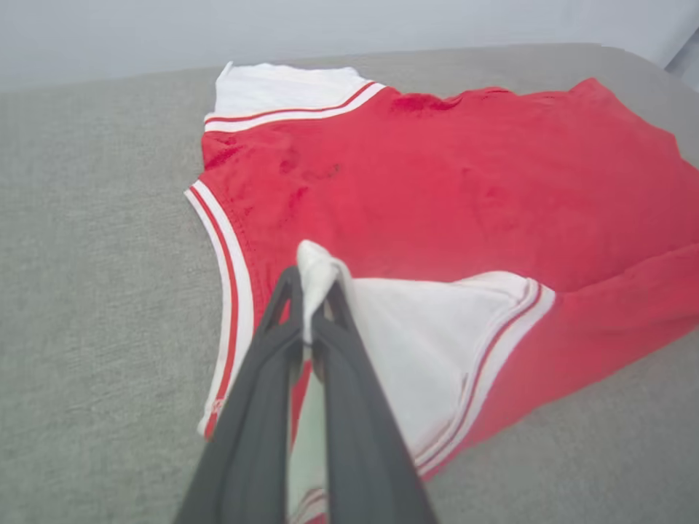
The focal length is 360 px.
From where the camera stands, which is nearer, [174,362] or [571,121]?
[174,362]

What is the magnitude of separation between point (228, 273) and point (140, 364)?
0.216 feet

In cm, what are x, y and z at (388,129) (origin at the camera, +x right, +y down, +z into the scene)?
(3.3, -11.4, 30.5)

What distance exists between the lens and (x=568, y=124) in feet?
1.169

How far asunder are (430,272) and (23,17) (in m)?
0.545

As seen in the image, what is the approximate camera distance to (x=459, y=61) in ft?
1.385

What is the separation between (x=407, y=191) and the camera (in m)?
0.266

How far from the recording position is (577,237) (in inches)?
10.48

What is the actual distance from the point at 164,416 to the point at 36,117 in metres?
0.286

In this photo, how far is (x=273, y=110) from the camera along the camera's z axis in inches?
11.64

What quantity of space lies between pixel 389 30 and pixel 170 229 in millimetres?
531

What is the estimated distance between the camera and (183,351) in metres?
0.179

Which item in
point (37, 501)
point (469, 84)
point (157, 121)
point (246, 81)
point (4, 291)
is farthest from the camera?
point (469, 84)

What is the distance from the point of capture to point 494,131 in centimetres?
32.9

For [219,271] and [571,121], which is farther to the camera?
[571,121]

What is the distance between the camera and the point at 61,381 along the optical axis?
161 millimetres

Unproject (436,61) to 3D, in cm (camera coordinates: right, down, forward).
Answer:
(10.3, -23.7, 41.6)

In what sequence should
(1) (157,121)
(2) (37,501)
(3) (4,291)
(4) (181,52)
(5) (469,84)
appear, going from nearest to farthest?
(2) (37,501) < (3) (4,291) < (1) (157,121) < (5) (469,84) < (4) (181,52)

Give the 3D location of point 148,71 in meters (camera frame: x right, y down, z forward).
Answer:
(-0.283, -0.269, 0.464)

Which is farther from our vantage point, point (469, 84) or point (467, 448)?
point (469, 84)

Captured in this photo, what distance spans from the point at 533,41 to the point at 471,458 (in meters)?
0.797

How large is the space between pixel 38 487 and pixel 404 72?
0.438 metres

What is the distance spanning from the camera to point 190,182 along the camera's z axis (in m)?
0.243
